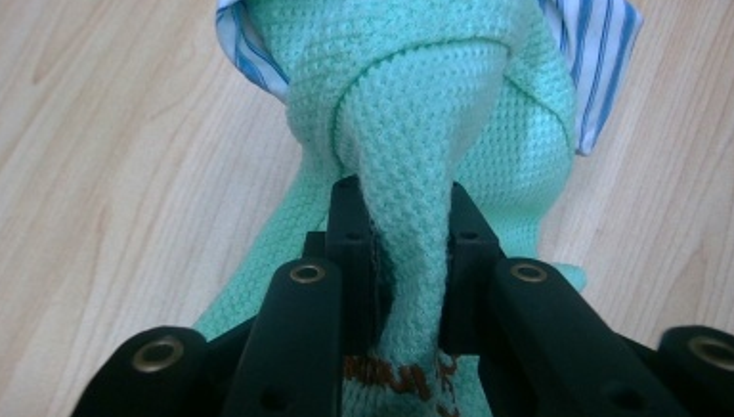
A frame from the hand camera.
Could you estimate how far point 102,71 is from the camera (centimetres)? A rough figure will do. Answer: I'd say 19 centimetres.
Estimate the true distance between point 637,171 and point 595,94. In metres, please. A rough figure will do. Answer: Best guess: 0.05 metres.
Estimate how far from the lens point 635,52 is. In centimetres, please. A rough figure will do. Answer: Maybe 18 centimetres.
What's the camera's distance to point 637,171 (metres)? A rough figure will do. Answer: About 0.17 metres.
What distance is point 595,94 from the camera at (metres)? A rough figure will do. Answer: It's 0.14 metres away.
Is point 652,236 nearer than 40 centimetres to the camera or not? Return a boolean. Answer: true
